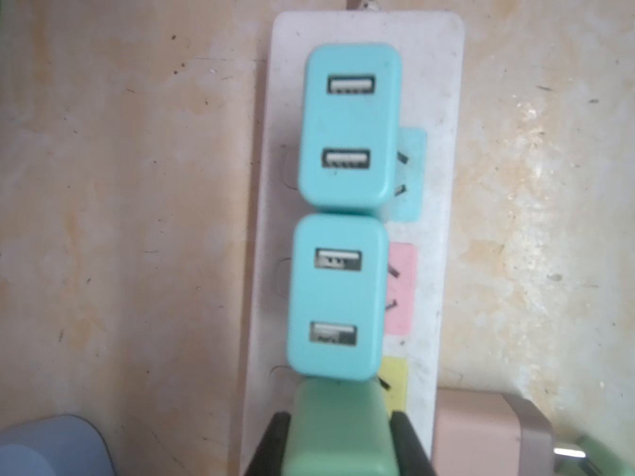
Prompt: Which is closer to where the photo was taken from, the point at (200, 94) or the point at (278, 340)?
Response: the point at (278, 340)

Prompt: Need depth of the point at (70, 87) from the camera.
Response: about 19 cm

Prompt: Find which of the point at (109, 86) and the point at (338, 121) lies farther from the camera.
Response: the point at (109, 86)

